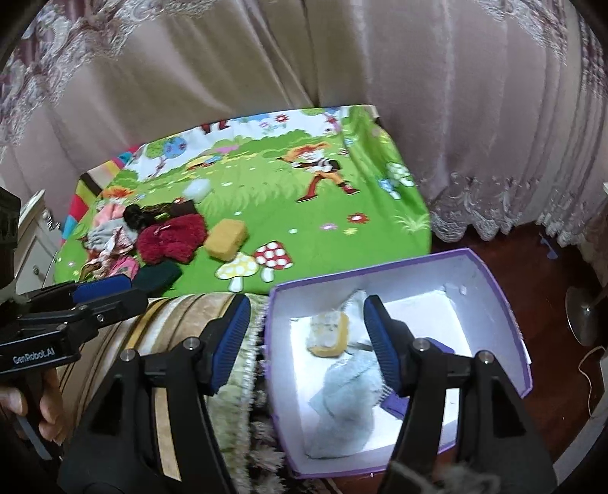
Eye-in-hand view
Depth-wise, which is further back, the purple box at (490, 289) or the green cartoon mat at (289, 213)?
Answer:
the green cartoon mat
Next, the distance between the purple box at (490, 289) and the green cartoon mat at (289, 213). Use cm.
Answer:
approx. 35.2 cm
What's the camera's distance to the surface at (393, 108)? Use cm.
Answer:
approx. 60.9 cm
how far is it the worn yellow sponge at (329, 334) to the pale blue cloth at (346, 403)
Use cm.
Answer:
approx. 9.7 cm
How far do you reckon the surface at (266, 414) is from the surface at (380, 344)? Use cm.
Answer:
approx. 17.2 cm
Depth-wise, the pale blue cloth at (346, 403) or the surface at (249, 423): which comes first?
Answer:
the surface at (249, 423)
